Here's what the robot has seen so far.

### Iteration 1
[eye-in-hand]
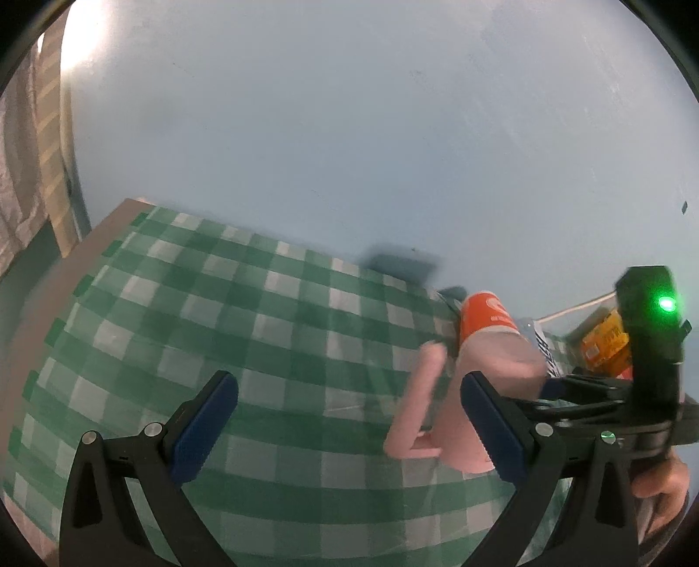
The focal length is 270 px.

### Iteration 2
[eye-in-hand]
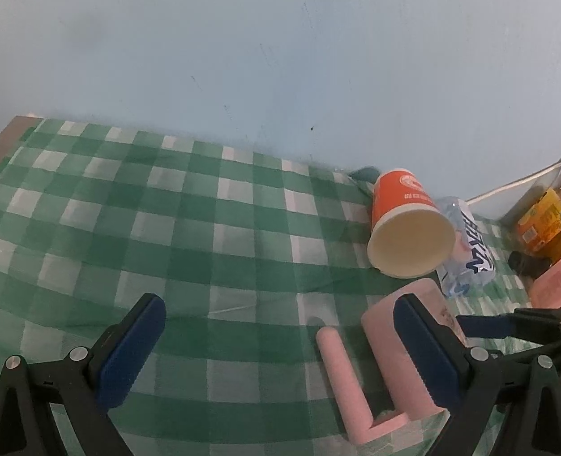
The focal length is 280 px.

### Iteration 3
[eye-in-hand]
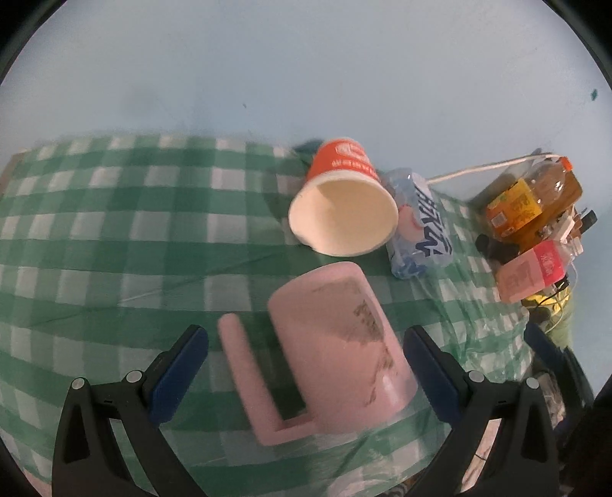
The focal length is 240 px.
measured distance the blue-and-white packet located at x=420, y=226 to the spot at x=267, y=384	18.9 cm
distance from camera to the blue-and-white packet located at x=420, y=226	19.9 cm
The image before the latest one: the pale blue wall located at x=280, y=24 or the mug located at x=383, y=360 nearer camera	the mug
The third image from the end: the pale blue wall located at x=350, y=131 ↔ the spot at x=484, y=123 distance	14.3 cm
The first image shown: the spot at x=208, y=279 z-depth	24.4 cm
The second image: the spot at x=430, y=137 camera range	31.0 cm
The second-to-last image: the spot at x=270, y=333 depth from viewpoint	19.5 cm
